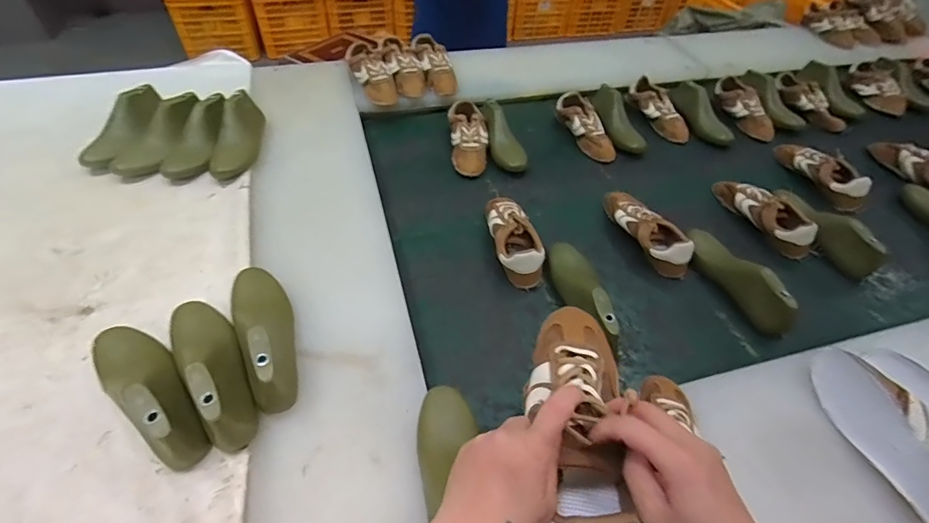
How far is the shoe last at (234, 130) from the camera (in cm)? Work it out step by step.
Opposite edges: (245, 90), (222, 182)
True span across the view: about 19.0 cm
Span in the image = sqrt((245 - 222)^2 + (182 - 90)^2) = 95 px
Focal length: about 450 px
Depth = focal length * true span / span in the image = 450 * 19.0 / 95 = 90.0 cm
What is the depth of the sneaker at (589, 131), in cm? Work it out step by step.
Opposite edges: (562, 94), (611, 162)
True span across the view: about 20.1 cm
Span in the image = sqrt((611 - 562)^2 + (162 - 94)^2) = 84 px
Depth = focal length * true span / span in the image = 450 * 20.1 / 84 = 107.7 cm
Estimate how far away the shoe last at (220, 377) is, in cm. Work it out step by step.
Opposite edges: (188, 302), (243, 448)
True span across the view: about 19.7 cm
Span in the image = sqrt((243 - 188)^2 + (448 - 302)^2) = 156 px
Depth = focal length * true span / span in the image = 450 * 19.7 / 156 = 56.8 cm
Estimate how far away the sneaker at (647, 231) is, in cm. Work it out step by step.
Opposite edges: (605, 194), (685, 273)
True span across the view: about 21.3 cm
Span in the image = sqrt((685 - 605)^2 + (273 - 194)^2) = 112 px
Depth = focal length * true span / span in the image = 450 * 21.3 / 112 = 85.6 cm
